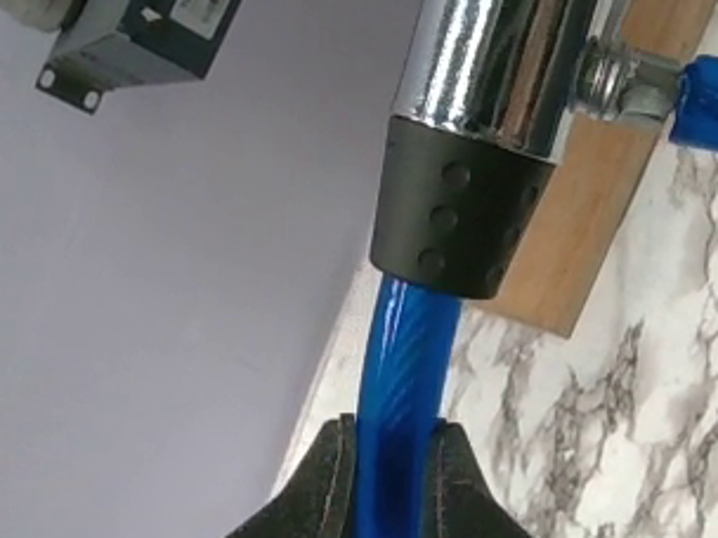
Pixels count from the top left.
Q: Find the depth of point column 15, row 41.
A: 68.0 centimetres
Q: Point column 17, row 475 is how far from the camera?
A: 69.7 centimetres
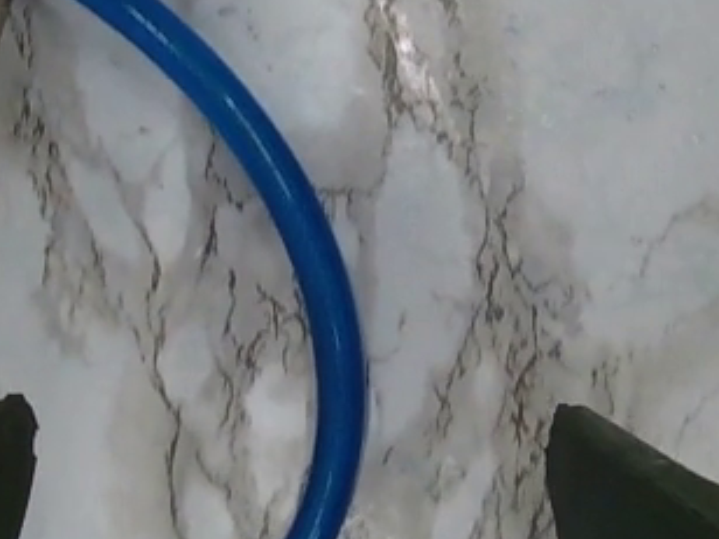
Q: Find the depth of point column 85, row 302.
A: 23.5 centimetres
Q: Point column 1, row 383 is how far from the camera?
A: 23.8 centimetres
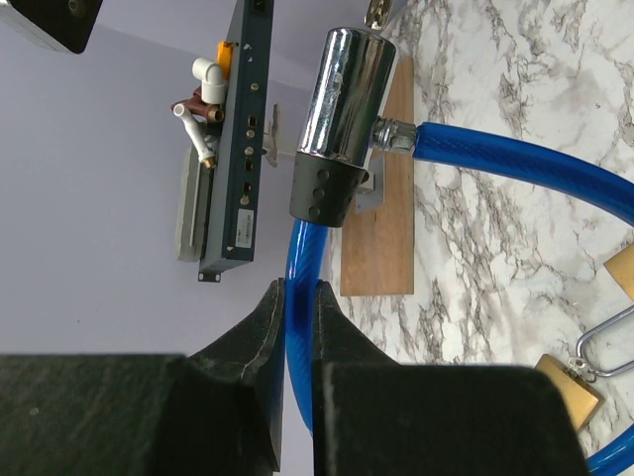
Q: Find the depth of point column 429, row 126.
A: 12.5 centimetres
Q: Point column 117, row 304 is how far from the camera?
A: 69.8 centimetres
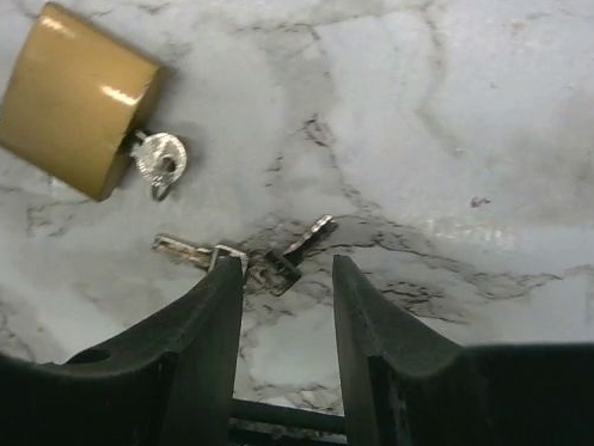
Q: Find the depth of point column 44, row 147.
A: 16.9 centimetres
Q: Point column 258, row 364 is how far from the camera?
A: 20.8 centimetres
